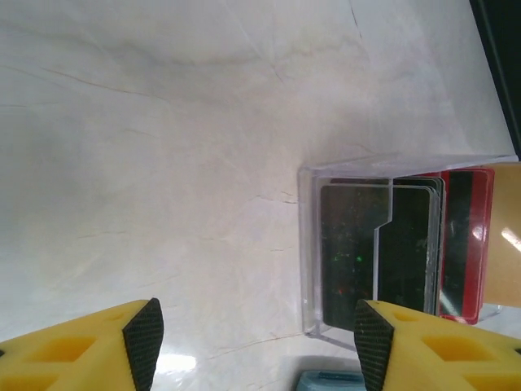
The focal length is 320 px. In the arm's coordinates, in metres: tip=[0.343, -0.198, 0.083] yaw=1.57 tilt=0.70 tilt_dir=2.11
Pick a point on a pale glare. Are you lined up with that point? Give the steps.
Pale glare: pixel (507, 234)
Going straight down, the gripper lands at: (173, 260)
Offset right in the picture: about 0.177 m
Offset up in the picture: about 0.000 m
Picture right, in the arm's axes = (cos(yaw), sin(yaw)) = (cos(1.57), sin(1.57)) = (0.001, 1.000)
Picture up, in the arm's axes = (-sin(yaw), cos(yaw)) = (-1.000, 0.001)
Move = offset right * picture right + offset up * picture up = 0.177 * (0.001, 1.000) + 0.000 * (-1.000, 0.001) = (0.000, 0.177) m
New position = tip + move = (0.343, -0.198) + (0.000, 0.177) = (0.343, -0.021) m
Length of the move = sqrt(0.000^2 + 0.177^2) = 0.177 m
Lined up (within 0.02 m)? 0.177 >= 0.02, so no
